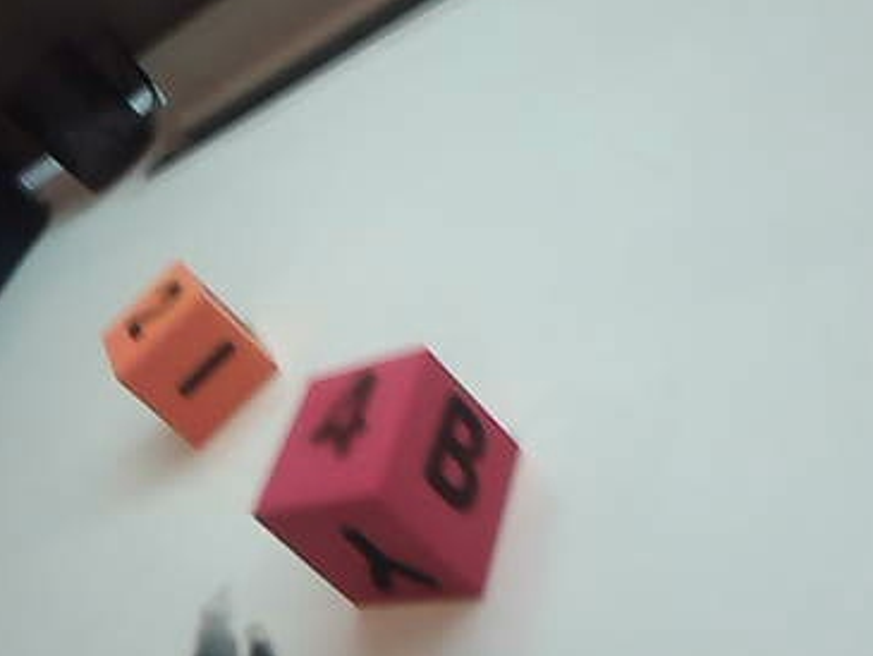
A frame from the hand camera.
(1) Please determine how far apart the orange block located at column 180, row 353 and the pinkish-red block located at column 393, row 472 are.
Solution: About 18.4 centimetres apart.
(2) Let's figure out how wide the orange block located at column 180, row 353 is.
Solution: Probably around 6.5 centimetres.
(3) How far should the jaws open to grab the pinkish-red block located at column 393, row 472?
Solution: It measures about 6.8 centimetres.
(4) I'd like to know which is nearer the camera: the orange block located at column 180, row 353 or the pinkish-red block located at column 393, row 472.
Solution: The nearer one is the pinkish-red block.
